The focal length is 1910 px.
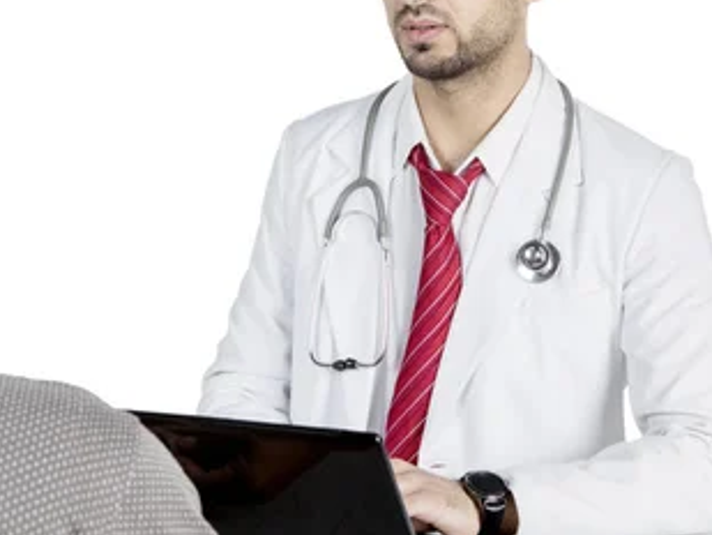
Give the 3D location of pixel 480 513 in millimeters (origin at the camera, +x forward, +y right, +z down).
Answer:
(2255, 145, 287)

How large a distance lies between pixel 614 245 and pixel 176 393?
2.03 m

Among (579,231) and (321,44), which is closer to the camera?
(579,231)

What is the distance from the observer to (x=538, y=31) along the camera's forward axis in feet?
14.2

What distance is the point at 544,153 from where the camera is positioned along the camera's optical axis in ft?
9.23

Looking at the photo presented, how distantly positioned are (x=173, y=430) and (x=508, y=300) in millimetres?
884

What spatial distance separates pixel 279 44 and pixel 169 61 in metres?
0.27

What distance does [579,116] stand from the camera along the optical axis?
9.38 ft

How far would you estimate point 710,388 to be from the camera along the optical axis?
8.52 feet

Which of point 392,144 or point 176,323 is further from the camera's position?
point 176,323

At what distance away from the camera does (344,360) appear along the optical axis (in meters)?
2.80

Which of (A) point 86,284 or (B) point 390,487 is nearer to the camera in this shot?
(B) point 390,487

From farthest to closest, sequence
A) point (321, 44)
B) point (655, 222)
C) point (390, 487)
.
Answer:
point (321, 44) > point (655, 222) > point (390, 487)

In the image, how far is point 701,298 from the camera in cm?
265

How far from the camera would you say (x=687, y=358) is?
103 inches

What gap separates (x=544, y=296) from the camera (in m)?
2.73

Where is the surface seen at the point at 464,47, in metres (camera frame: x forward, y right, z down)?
(2.77, 0.16, -0.32)

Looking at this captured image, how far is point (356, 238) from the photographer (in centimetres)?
287

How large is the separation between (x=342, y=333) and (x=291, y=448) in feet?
3.14

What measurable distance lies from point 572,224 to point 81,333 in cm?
210

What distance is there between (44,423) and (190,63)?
330 cm

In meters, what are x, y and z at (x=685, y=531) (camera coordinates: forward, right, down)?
(2.37, 0.40, 0.32)

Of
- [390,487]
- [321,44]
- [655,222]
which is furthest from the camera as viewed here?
[321,44]
